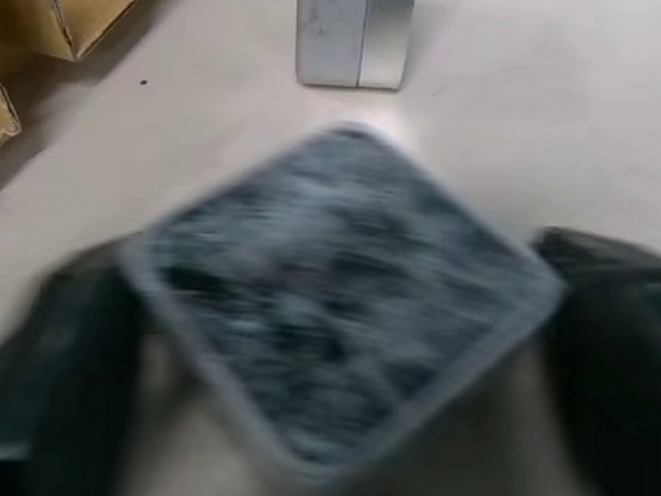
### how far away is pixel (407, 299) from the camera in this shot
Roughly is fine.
Around 79 mm.

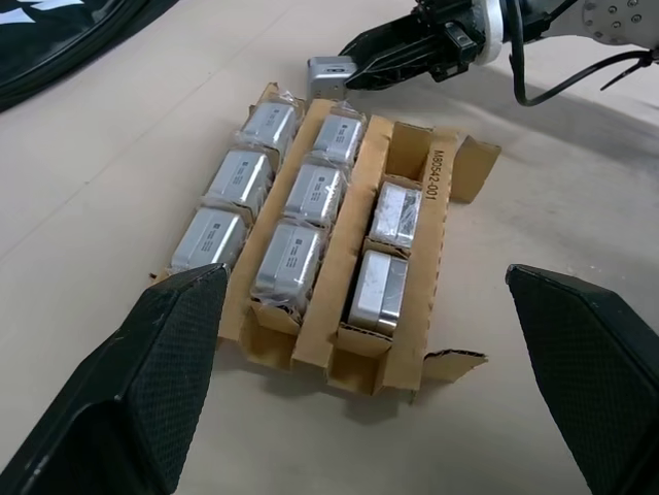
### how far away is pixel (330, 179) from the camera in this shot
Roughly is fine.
Around 224 mm.

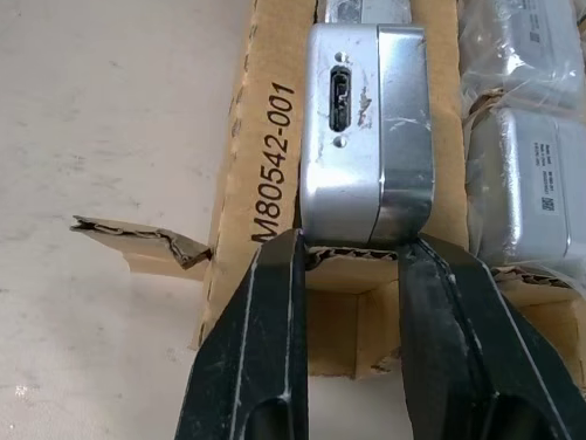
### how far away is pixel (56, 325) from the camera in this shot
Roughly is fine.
Around 120 mm.

